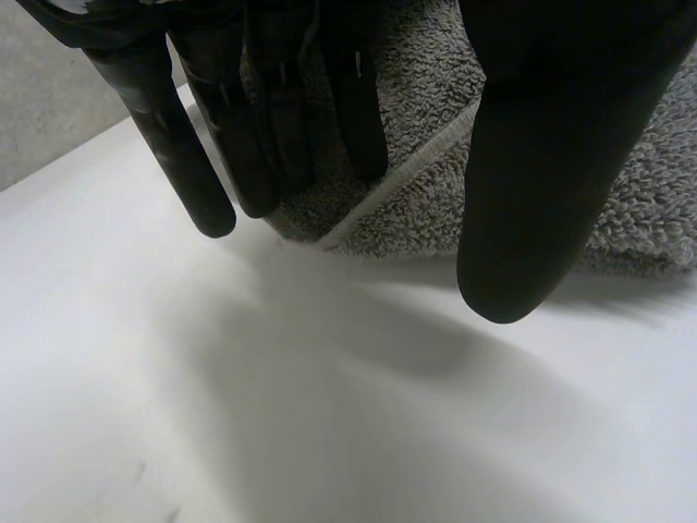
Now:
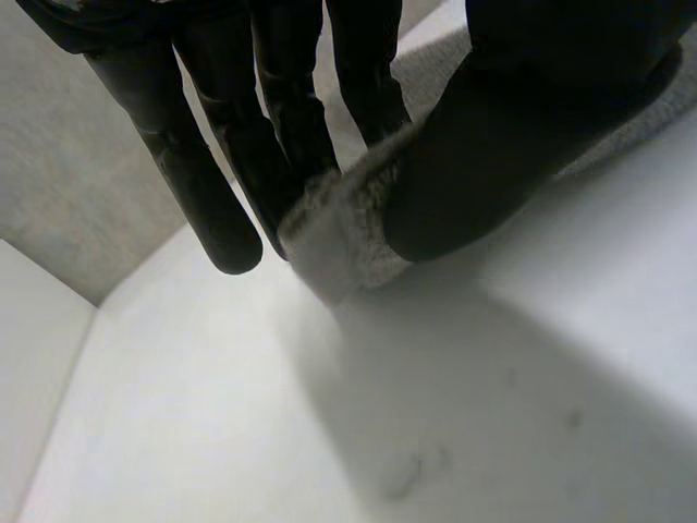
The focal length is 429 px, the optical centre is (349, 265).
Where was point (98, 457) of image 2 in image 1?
out of view
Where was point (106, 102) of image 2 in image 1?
out of view
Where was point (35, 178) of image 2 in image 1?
out of view
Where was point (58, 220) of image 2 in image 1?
out of view
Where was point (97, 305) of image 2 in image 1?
out of view
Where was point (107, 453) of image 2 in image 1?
out of view
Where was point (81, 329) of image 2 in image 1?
out of view
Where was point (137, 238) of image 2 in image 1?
out of view
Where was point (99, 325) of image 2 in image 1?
out of view
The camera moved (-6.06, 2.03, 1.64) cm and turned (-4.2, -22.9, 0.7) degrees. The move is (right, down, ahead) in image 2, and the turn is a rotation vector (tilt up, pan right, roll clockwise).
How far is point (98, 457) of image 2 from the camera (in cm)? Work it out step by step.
In image 1: out of view, so can't triangulate
Depth by eye ~ 30.4 cm
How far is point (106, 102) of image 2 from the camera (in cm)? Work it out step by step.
In image 1: out of view, so can't triangulate
Depth by eye ~ 55.7 cm
